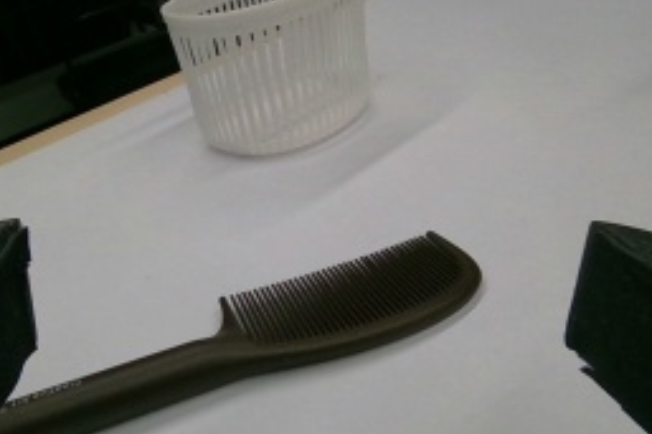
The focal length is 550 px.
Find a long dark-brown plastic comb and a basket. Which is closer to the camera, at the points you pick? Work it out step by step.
Long dark-brown plastic comb: pixel (308, 321), depth: about 21.8 cm
Basket: pixel (267, 29), depth: about 30.1 cm
Comparison: 21.8 < 30.1
Closer to the camera: long dark-brown plastic comb
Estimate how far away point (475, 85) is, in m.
0.396
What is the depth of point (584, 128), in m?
0.316
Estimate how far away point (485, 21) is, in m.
0.510
